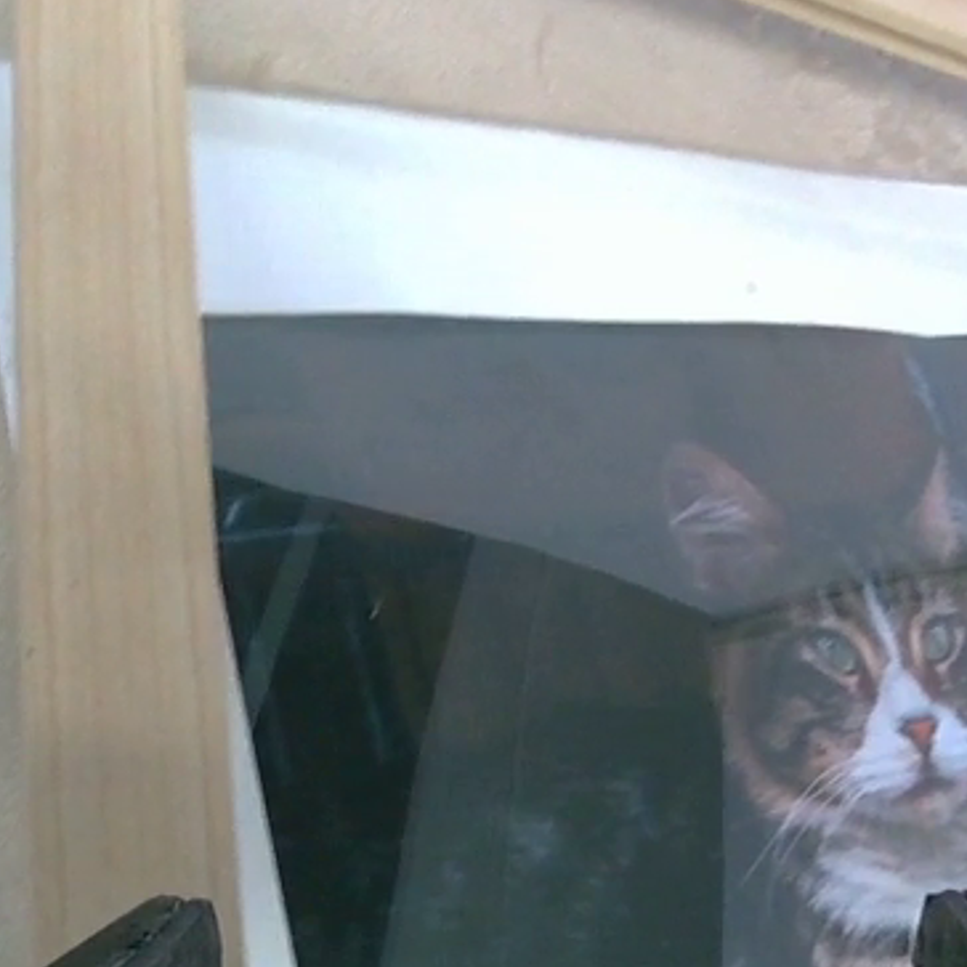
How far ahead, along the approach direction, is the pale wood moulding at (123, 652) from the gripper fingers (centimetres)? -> 6.0 cm
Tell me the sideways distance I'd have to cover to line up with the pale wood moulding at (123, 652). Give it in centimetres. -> left 6.5 cm
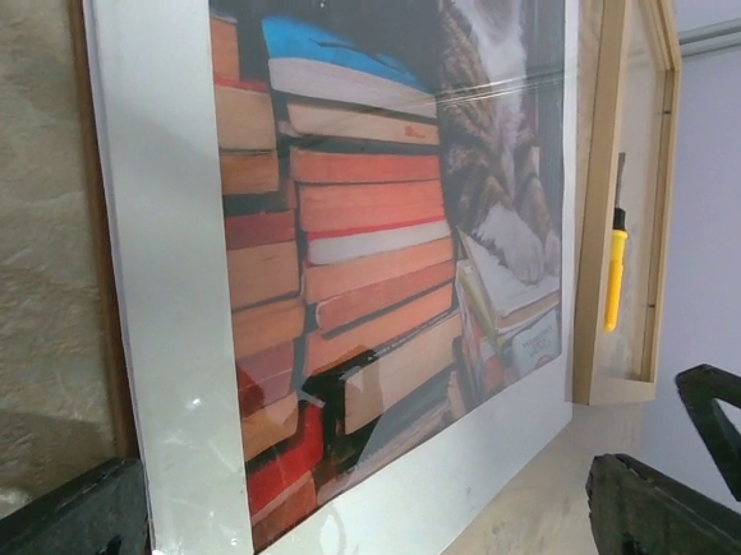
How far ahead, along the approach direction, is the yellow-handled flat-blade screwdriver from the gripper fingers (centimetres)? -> 31.0 cm
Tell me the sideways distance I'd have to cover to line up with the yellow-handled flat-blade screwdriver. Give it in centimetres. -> right 19.9 cm
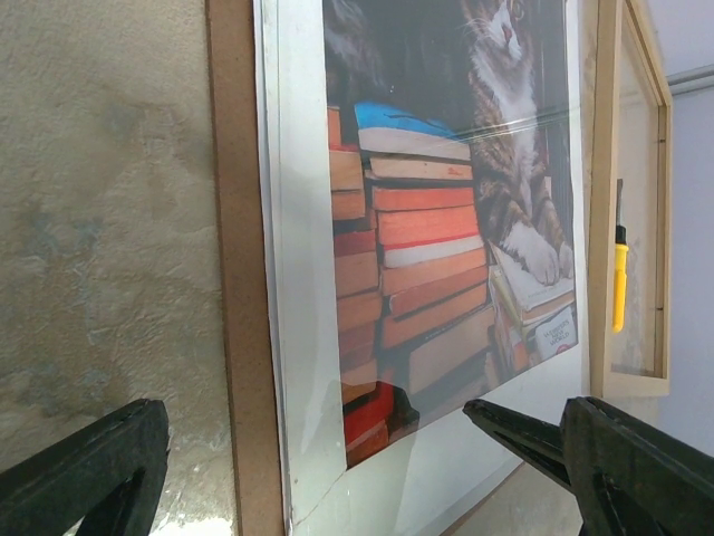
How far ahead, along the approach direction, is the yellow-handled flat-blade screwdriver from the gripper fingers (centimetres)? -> 30.6 cm
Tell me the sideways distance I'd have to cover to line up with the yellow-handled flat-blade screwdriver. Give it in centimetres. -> right 23.9 cm
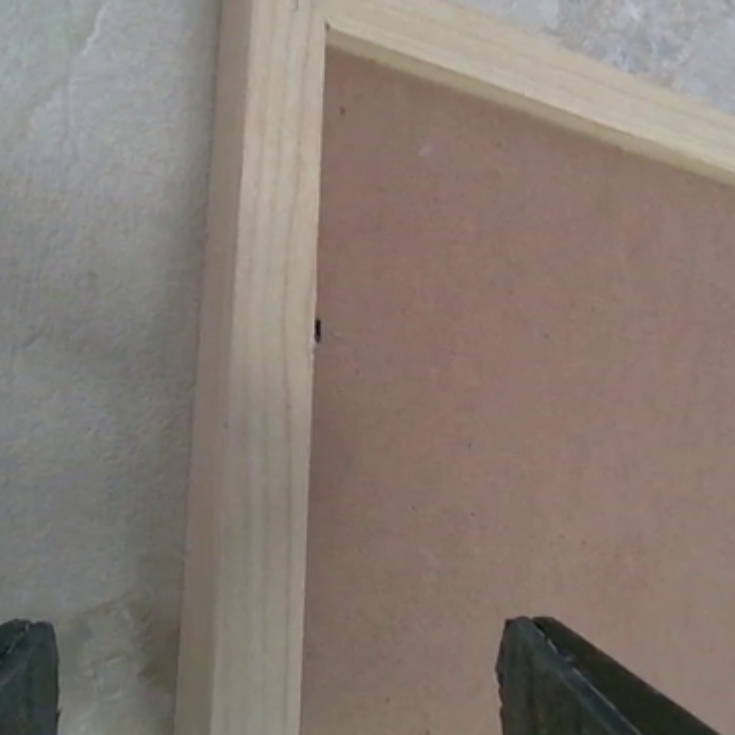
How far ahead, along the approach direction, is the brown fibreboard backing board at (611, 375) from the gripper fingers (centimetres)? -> 9.0 cm
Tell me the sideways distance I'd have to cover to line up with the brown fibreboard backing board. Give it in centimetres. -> right 7.5 cm
